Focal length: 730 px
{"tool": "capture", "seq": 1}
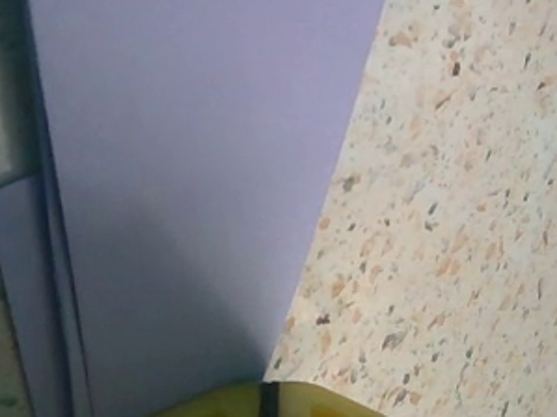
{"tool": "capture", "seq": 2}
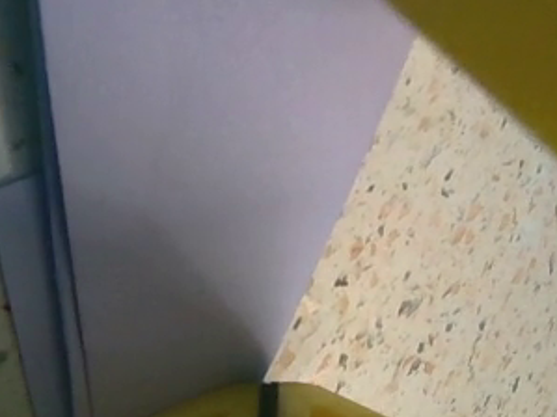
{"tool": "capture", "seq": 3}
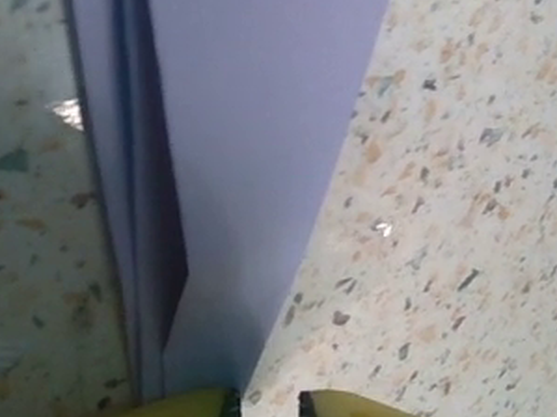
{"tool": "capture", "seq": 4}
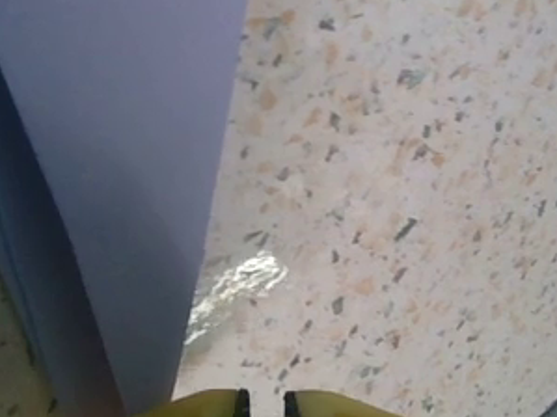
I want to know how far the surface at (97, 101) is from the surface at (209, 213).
24 mm
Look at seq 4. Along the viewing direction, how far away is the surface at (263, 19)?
87 mm
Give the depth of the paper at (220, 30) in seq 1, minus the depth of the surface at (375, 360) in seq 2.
-49 mm
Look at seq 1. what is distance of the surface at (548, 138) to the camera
137 mm
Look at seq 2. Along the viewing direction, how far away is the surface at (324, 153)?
82 mm
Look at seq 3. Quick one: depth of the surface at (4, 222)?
65 mm
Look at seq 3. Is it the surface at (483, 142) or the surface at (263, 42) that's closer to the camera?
The surface at (263, 42)
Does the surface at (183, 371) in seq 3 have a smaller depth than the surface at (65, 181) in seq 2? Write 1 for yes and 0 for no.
0
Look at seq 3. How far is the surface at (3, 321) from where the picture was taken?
69 mm
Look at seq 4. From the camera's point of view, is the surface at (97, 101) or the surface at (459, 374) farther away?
The surface at (459, 374)
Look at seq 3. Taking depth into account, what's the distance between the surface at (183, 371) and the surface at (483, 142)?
60 mm
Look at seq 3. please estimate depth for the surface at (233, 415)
88 mm
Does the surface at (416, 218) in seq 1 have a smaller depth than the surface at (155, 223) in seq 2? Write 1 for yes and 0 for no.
0
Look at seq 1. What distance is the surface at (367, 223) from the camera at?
102 mm
